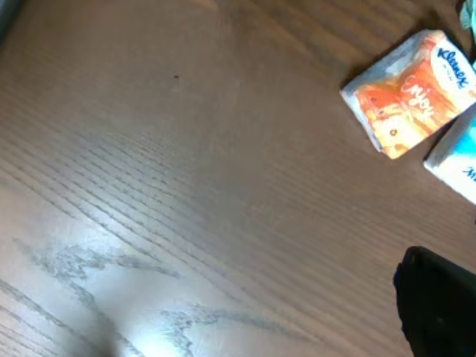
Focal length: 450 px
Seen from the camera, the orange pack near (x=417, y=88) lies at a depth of 27.4 cm.
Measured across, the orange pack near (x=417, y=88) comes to 7.4 cm.
